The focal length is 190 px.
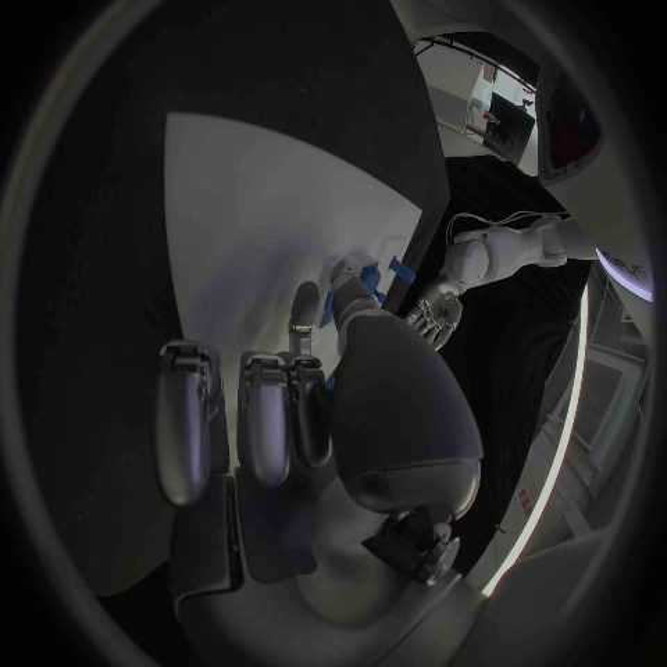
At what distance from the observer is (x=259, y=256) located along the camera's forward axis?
97 millimetres

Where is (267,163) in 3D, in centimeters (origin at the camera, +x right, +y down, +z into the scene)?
(-2.9, -6.4, 7.2)

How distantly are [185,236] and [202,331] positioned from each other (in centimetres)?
4.4

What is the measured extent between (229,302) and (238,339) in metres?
0.026

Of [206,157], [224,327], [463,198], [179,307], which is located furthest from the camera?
[463,198]

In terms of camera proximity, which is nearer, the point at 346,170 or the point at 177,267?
the point at 177,267

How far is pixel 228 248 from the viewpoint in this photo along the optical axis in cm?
8.1

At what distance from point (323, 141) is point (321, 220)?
0.043 metres

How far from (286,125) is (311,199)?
0.041 meters

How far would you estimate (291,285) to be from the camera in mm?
131

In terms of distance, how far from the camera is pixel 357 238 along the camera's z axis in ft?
0.553

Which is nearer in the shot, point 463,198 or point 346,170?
point 346,170

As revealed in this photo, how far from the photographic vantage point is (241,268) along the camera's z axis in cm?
9.2

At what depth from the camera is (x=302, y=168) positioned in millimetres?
87

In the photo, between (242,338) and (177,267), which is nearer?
(177,267)

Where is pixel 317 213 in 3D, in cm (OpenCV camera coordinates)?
(-0.7, -6.3, 11.3)

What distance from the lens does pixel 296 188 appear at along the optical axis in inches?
3.61

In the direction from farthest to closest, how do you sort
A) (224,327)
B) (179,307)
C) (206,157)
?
(224,327) → (179,307) → (206,157)

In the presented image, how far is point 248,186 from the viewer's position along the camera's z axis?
72 mm

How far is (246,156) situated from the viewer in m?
0.062

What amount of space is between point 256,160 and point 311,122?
0.035m

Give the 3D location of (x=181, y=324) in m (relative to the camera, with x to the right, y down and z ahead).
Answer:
(-0.074, -0.003, 0.077)

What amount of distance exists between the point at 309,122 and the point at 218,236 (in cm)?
6.5
